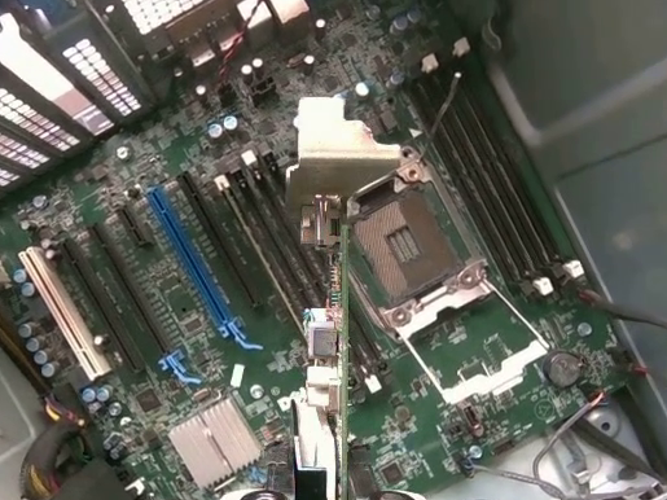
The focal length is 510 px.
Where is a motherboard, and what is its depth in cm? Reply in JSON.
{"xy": [167, 290], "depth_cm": 31.0}
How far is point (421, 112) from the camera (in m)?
0.303
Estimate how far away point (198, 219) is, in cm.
30.0
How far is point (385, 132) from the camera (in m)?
0.304
